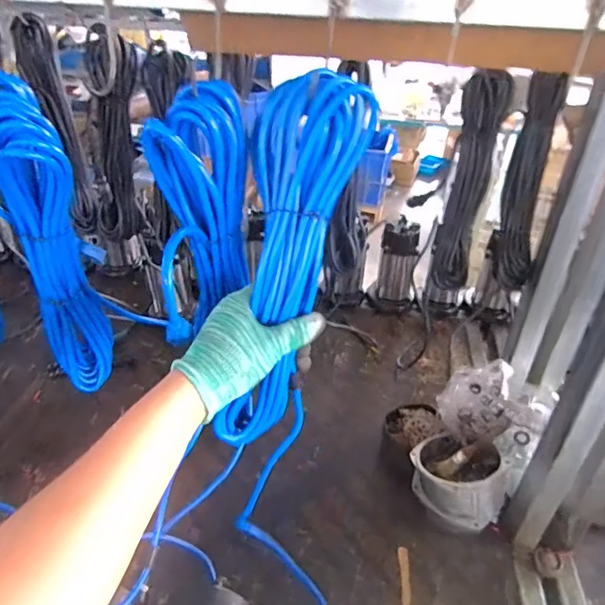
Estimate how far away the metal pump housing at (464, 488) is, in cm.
80.4
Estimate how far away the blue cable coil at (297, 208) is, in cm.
45.0
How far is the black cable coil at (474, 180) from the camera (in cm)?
76.0
